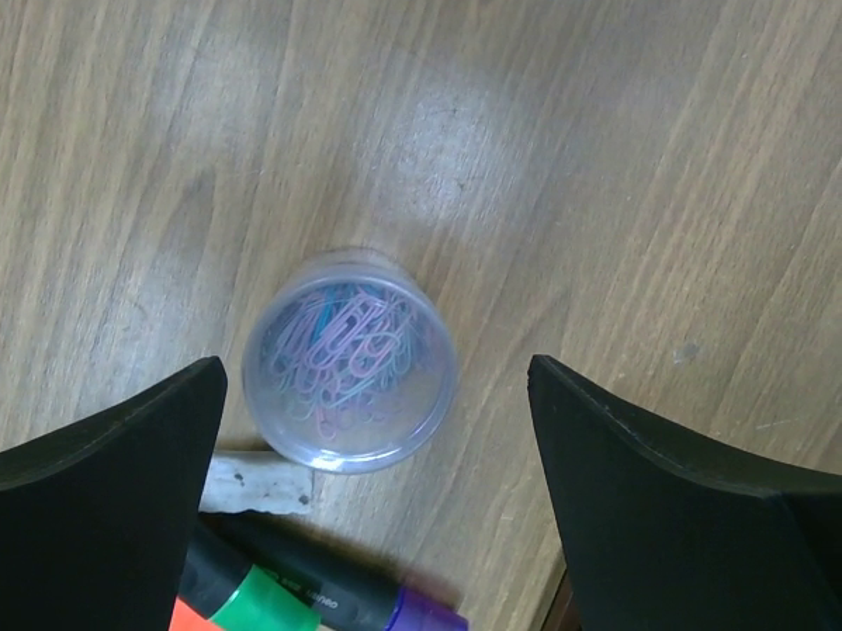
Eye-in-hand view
* **the small white eraser left-right relation to gripper:** left
